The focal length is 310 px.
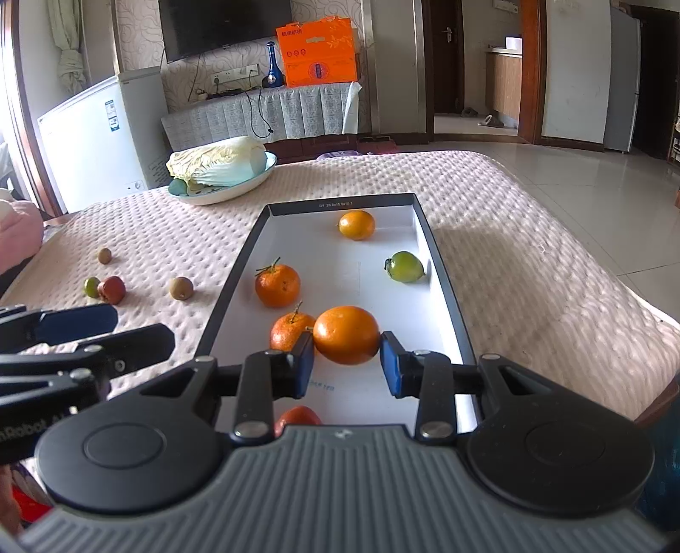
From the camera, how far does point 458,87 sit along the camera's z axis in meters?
2.882

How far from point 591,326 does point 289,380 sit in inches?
10.02

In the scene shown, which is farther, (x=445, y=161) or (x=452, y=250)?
(x=445, y=161)

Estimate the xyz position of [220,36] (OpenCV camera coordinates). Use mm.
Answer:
(-810, -1467, 1555)

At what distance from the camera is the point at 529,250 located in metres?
0.306

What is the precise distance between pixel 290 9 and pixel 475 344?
2.125m

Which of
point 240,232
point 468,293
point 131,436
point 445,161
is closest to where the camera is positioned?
point 131,436

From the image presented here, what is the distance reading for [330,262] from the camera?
1.037 feet

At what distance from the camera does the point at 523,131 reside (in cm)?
219.4

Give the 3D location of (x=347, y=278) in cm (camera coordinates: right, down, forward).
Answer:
(0.3, 1.6, 29.4)

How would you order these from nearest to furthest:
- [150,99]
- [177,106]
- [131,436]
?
[131,436], [150,99], [177,106]

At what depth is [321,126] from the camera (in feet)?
5.487

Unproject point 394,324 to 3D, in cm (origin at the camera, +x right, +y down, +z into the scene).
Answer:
(3.9, 5.0, 24.5)

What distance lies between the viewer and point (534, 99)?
192.2 centimetres

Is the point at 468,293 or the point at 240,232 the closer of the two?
the point at 468,293

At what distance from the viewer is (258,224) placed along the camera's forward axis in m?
0.324

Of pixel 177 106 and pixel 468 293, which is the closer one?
pixel 468 293

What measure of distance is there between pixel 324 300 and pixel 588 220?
1613mm

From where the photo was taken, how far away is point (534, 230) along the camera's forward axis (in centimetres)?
33.6

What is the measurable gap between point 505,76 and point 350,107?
200.4 cm

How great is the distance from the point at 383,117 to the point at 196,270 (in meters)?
1.988

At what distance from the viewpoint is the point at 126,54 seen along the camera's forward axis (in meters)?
1.537

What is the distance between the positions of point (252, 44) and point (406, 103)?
1124mm
